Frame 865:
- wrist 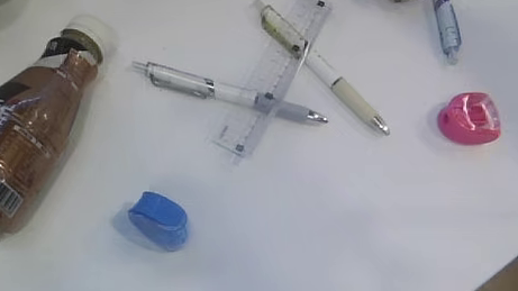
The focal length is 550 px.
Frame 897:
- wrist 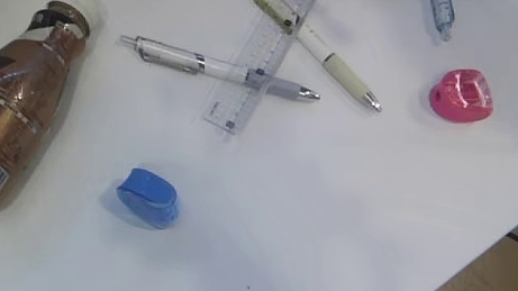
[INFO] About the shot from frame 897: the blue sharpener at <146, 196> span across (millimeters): 43
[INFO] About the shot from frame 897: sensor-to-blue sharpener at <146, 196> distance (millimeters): 327
